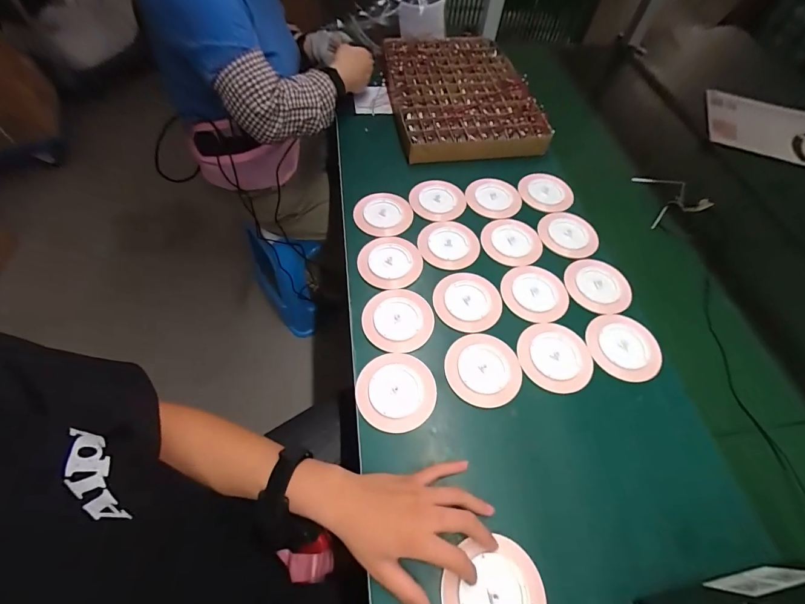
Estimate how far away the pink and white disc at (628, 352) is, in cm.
49.7
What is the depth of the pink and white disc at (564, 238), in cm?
60.7
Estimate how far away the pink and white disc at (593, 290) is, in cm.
55.3
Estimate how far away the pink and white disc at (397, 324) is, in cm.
50.4
